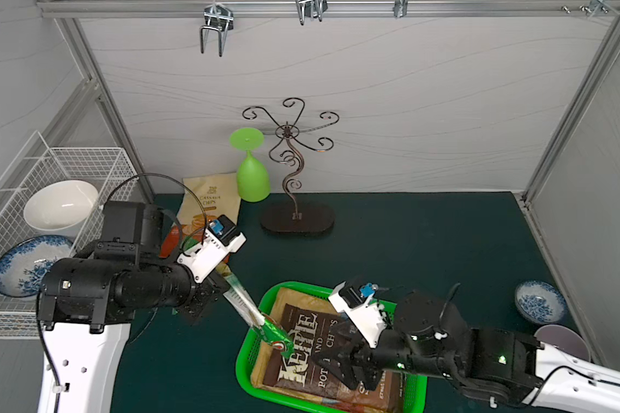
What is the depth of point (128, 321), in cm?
42.8
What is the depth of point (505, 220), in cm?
120.8
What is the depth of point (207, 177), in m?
1.21
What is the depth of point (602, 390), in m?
0.44
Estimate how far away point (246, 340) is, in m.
0.83
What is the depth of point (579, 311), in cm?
105.2
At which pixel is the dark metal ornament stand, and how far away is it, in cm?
(294, 217), 116.7 cm
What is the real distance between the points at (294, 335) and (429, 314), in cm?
42.1
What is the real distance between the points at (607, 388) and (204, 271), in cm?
50.2
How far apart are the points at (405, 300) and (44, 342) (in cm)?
38.3
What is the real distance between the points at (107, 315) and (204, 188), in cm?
86.0
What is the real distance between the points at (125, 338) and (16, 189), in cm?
46.8
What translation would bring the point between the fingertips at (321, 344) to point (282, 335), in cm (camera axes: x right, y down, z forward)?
-6.1, -1.4, -0.1
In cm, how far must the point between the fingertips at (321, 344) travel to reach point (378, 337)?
11.1
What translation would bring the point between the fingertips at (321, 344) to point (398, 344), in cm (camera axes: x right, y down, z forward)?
10.4, -2.5, -9.1
